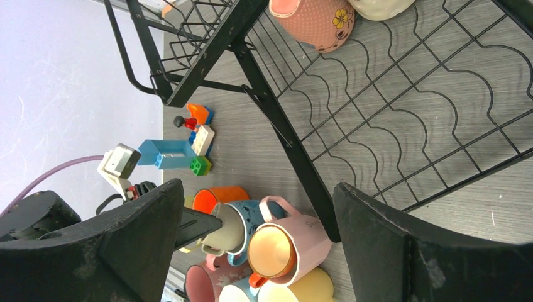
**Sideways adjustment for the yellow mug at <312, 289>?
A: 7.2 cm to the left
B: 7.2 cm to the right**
B

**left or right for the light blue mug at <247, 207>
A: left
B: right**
A

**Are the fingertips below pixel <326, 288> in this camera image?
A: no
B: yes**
A

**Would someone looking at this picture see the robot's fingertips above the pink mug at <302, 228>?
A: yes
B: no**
A

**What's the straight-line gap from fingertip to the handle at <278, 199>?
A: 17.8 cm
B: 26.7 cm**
B

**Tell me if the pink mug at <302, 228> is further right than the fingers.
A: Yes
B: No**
A

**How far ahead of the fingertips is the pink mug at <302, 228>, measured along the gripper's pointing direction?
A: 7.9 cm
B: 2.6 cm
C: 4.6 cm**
A

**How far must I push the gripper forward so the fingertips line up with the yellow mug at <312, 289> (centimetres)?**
1.6 cm.

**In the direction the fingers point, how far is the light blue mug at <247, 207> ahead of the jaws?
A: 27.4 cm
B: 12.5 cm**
B

